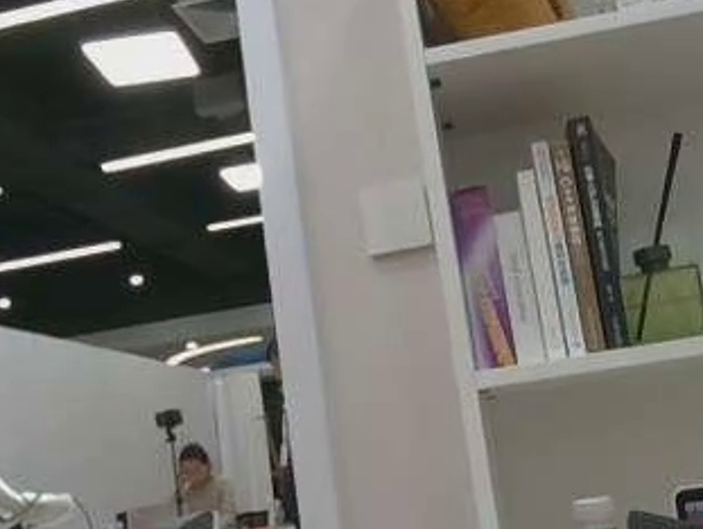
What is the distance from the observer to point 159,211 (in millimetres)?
6680

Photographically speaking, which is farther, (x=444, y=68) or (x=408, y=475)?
(x=408, y=475)

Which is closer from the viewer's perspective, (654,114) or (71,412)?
(654,114)

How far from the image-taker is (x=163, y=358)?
6666 mm

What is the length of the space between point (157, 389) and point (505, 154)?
215.71 inches

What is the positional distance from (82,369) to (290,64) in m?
5.072

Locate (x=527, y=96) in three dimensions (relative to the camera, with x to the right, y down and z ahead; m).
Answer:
(0.209, -0.199, 1.061)

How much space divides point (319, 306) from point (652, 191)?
44.9 centimetres

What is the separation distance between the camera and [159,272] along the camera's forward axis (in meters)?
6.904

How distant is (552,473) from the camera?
106.7 centimetres

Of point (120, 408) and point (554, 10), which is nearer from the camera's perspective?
point (554, 10)

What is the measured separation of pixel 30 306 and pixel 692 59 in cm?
624.1

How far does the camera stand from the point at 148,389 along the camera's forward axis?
243.78 inches

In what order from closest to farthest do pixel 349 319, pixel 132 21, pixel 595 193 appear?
pixel 595 193
pixel 349 319
pixel 132 21

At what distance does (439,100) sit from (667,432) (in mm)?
483

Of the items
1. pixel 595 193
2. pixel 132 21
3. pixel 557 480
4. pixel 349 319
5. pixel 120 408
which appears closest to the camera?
pixel 595 193

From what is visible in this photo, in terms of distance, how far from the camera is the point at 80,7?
4729mm

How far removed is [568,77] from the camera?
1.026 m

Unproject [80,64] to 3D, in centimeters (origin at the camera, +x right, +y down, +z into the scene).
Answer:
(-176.0, -129.0, 588.3)

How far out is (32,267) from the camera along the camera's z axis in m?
6.798

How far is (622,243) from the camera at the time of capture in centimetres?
110.9

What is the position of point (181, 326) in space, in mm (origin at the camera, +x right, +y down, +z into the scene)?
(-1271, 472, 6661)

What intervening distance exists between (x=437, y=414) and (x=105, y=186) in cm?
595.0
